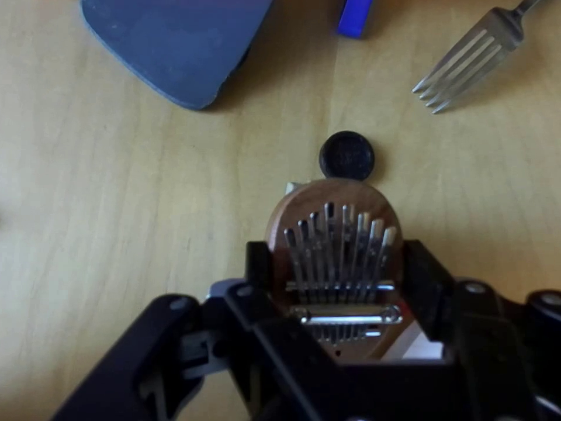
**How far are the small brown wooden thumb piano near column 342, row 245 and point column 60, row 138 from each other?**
0.166 metres.

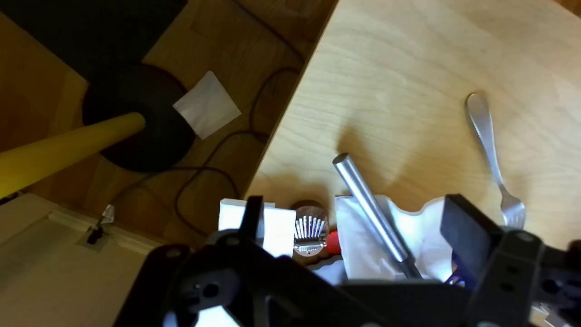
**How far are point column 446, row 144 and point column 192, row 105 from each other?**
0.856 metres.

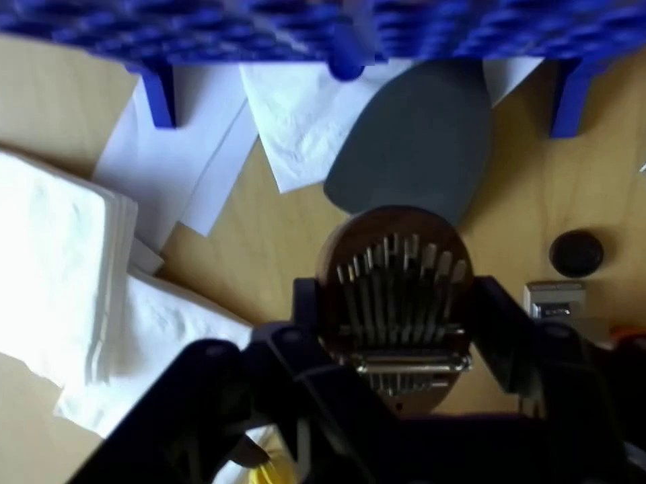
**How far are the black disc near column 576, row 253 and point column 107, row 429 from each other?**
0.395 metres.

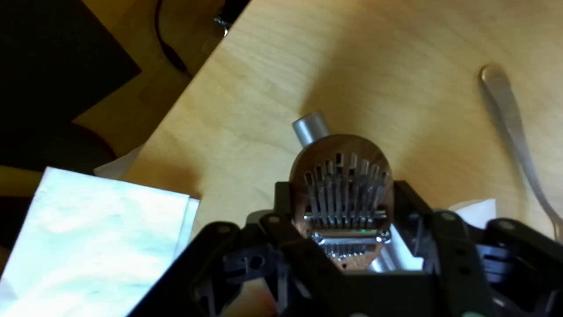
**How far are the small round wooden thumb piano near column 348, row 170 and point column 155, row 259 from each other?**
0.133 metres.

